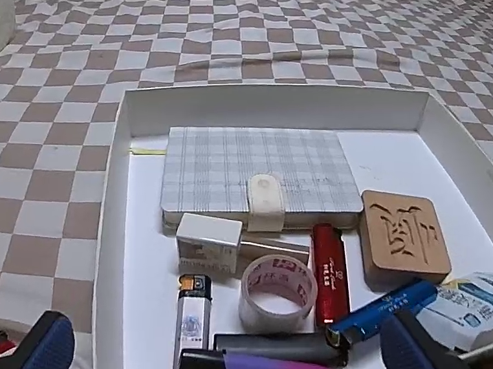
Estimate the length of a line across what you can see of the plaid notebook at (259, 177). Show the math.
True size ≈ 14.8 cm
Endpoints: (163, 176), (353, 178)
Apparent size = √((353 - 163)² + (178 - 176)²) = 190 px
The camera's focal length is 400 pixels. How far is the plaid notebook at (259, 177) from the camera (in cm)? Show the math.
Depth = focal length × true size / apparent size = 400 × 14.8 / 190 = 31.2 cm
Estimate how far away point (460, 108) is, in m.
0.457
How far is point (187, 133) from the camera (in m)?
0.335
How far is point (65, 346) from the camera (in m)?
0.101
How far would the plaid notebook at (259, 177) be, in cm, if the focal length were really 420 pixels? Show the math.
Depth = focal length × true size / apparent size = 420 × 14.8 / 190 = 32.7 cm
